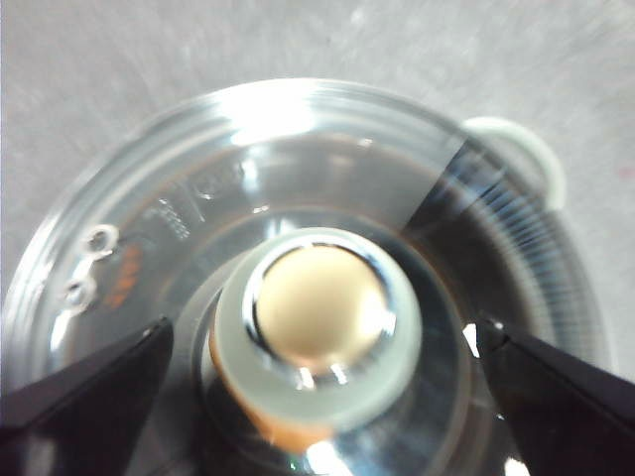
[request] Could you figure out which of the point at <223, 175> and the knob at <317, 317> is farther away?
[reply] The point at <223, 175>, it's more distant.
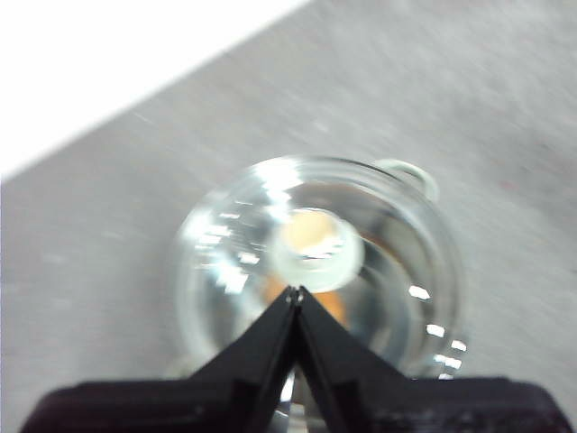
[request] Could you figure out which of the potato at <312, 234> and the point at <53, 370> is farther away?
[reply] The point at <53, 370>, it's more distant.
